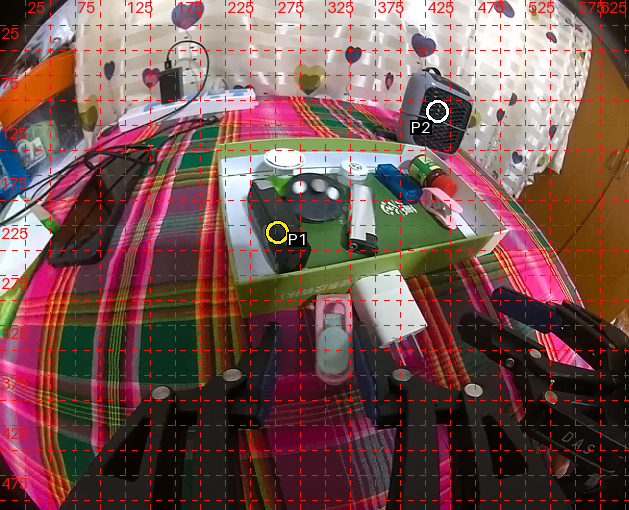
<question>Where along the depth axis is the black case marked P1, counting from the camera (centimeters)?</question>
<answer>around 13.4 cm</answer>
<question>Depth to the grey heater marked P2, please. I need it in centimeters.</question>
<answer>around 25.9 cm</answer>
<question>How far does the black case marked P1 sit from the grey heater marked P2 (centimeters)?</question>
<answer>around 30.6 cm</answer>
